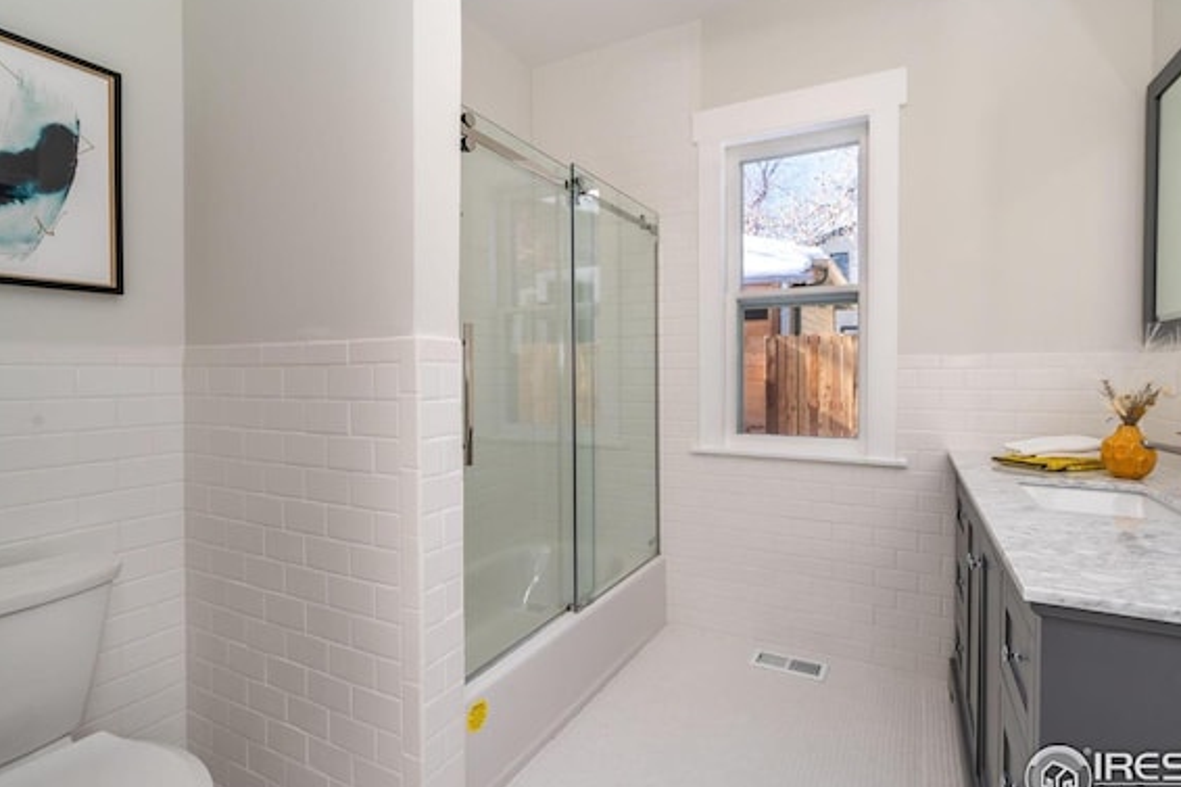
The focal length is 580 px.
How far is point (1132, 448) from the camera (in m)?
1.663
